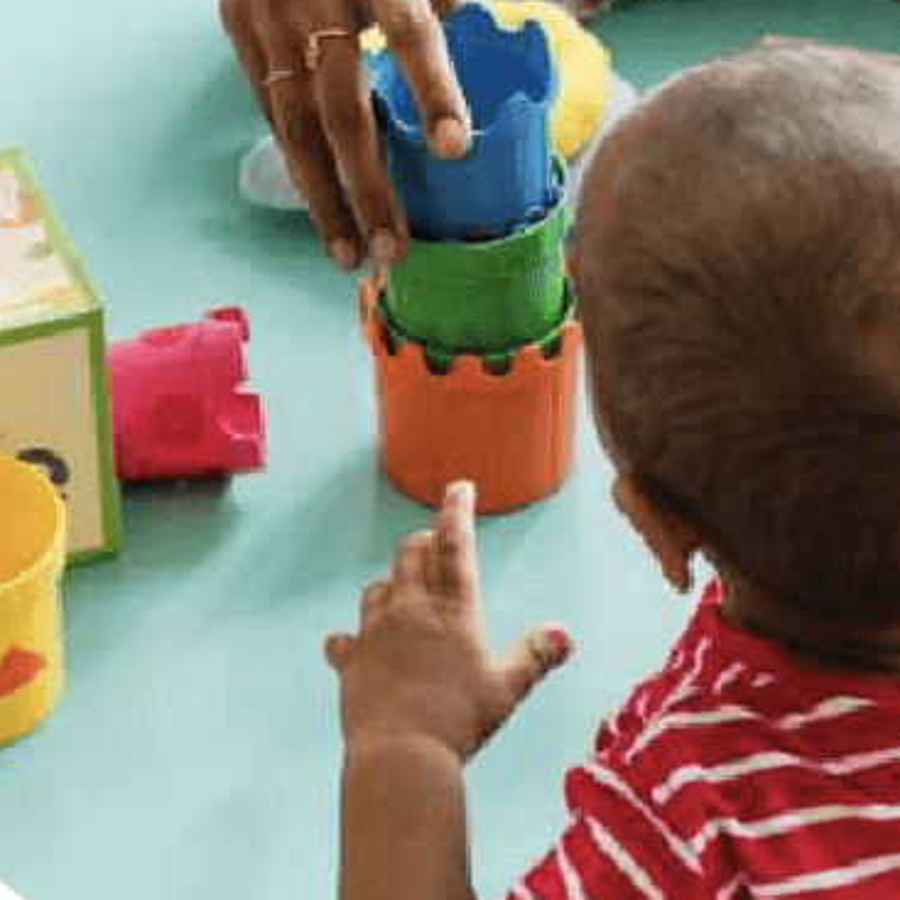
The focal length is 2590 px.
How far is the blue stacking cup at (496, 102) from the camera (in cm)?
75.0
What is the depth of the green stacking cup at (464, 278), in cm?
75.3
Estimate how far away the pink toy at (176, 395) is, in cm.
75.8
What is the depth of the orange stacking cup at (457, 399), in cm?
75.8
